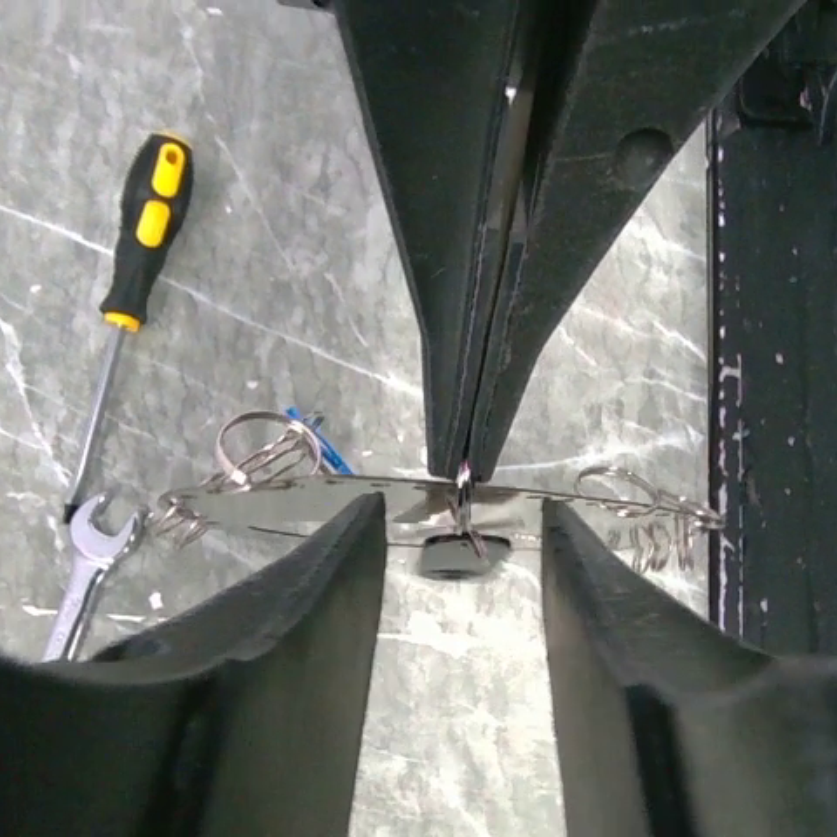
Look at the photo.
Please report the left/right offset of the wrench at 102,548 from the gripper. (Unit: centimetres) left: 17.8
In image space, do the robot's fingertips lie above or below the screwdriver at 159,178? below
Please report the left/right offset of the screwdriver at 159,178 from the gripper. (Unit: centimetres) left: 16.2
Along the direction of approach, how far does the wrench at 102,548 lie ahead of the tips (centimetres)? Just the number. 9.3
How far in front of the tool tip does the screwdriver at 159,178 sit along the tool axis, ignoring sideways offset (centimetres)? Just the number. 24.6
